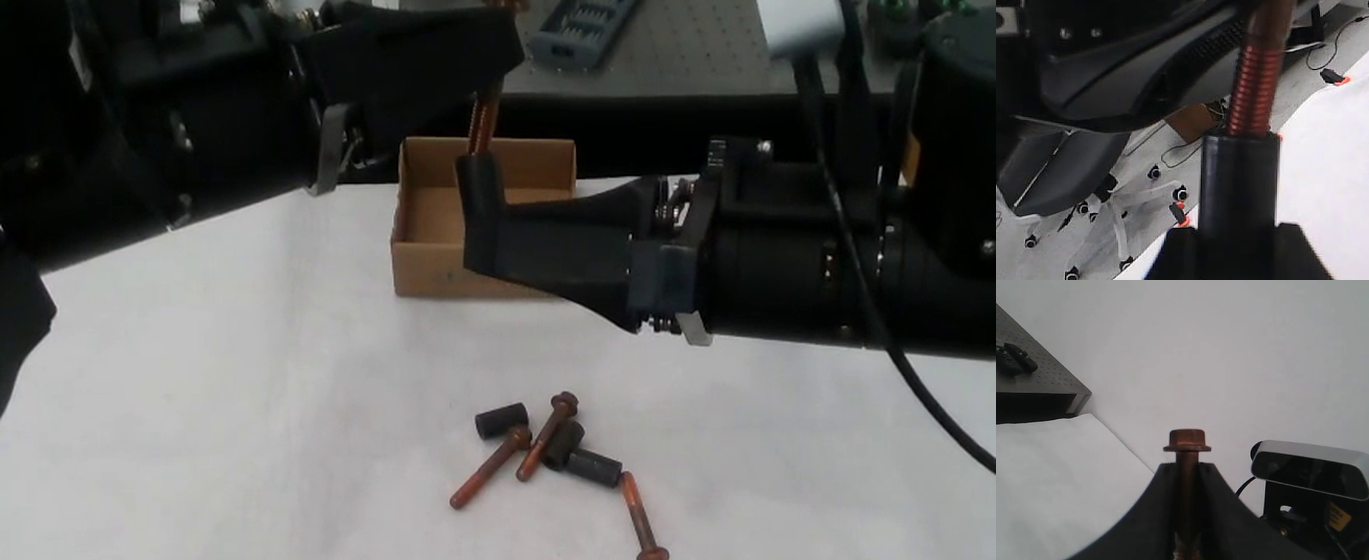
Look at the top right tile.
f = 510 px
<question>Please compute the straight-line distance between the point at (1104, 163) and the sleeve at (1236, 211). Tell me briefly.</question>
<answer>Roughly 2.07 m in a straight line.</answer>
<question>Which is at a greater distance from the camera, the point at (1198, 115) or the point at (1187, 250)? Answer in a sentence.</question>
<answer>The point at (1198, 115) is farther.</answer>
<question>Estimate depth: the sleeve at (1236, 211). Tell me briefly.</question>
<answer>Approximately 0.11 m.</answer>
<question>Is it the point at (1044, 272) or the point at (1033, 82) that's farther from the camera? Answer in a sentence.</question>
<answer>The point at (1044, 272), it's more distant.</answer>
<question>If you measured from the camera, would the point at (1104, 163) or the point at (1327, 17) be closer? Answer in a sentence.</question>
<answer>The point at (1104, 163) is closer to the camera.</answer>
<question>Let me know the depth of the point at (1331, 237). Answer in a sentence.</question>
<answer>I'd estimate 0.51 m.</answer>
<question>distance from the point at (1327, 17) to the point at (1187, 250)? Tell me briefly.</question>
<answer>2.97 m</answer>
